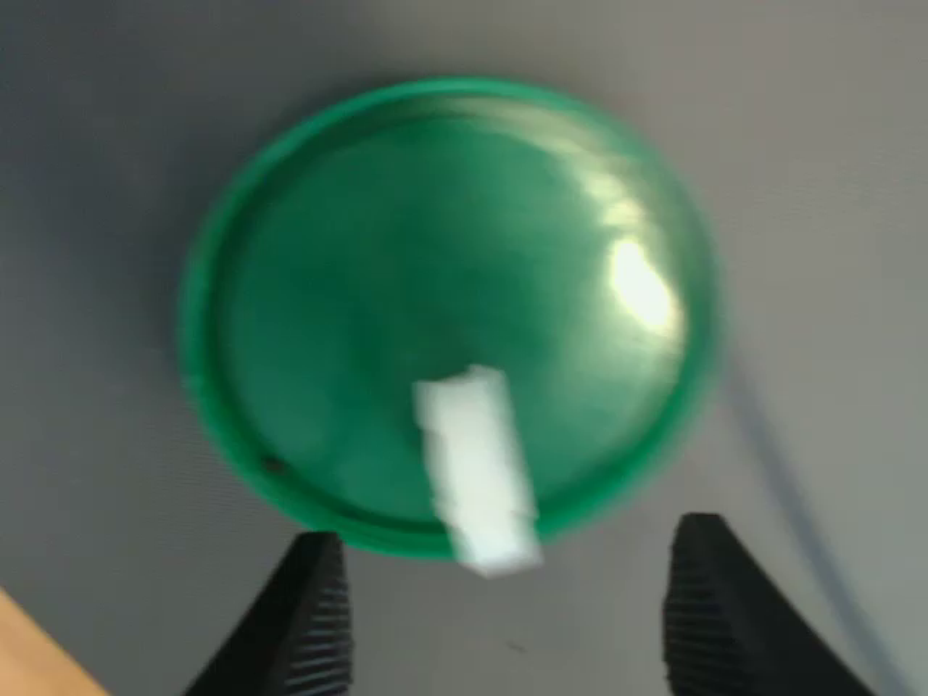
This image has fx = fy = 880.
**Question:** Does a 0.3 inches opening suffice to grasp the white terminal across its width? Answer yes or no.
**Answer:** no

**Question:** Give me the depth of the lid. In inches, please.
**Answer:** 5.8 inches

